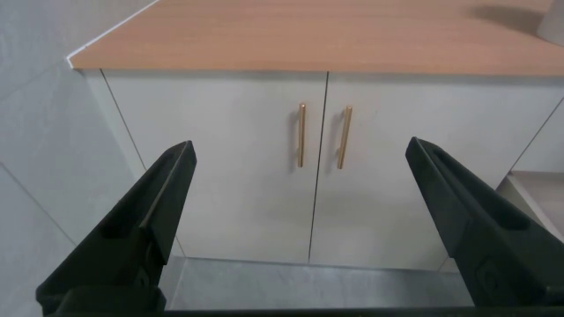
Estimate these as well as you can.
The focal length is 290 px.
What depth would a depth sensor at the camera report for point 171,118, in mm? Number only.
528
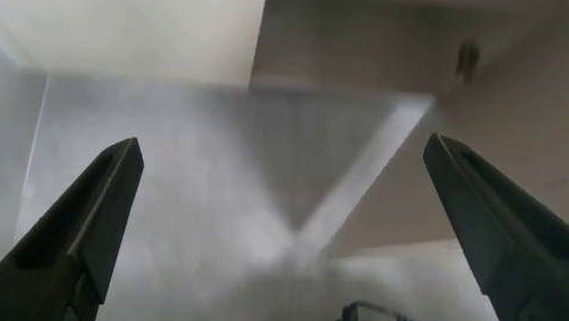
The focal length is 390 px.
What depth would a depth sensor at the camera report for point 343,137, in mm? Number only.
857
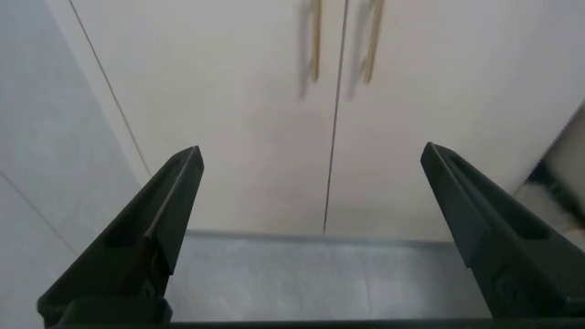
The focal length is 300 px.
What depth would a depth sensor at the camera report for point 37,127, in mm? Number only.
407
